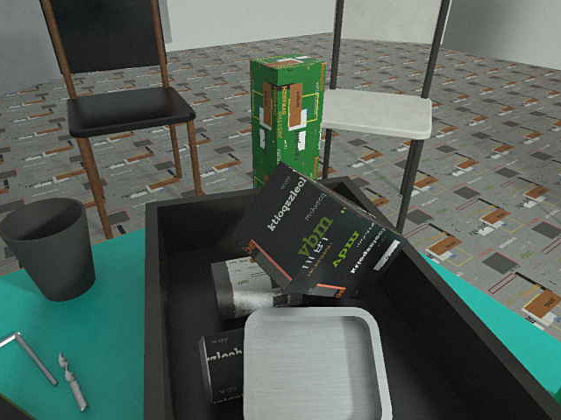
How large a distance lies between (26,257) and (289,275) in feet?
0.913

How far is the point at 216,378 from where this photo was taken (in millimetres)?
291

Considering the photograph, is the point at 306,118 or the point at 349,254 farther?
the point at 306,118

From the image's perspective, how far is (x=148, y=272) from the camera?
1.134 feet

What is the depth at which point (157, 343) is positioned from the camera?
282mm

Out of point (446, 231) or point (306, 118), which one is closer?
point (306, 118)

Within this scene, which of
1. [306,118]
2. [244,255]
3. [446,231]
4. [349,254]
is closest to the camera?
[349,254]

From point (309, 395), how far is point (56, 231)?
13.33 inches

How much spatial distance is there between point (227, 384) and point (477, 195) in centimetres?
182.1

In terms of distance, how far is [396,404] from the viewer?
0.321 m

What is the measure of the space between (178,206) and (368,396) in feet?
0.940

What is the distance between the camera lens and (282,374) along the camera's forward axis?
27.8 cm

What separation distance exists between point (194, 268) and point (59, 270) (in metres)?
0.143

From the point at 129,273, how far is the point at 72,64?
136.9cm

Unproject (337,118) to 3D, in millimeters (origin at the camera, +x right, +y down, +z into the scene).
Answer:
(201, -326, 1357)

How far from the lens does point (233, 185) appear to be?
1.873 metres

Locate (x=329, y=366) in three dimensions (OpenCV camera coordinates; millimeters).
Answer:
(36, 117, 284)

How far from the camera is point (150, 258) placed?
362mm

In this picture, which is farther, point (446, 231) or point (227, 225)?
point (446, 231)

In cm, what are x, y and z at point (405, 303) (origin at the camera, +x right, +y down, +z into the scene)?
(12.7, 9.5, 38.9)

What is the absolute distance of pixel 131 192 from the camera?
5.916 feet

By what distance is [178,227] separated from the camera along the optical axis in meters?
0.461

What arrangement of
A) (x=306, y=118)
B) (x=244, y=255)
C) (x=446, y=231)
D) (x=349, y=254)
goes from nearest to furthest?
(x=349, y=254) → (x=244, y=255) → (x=306, y=118) → (x=446, y=231)
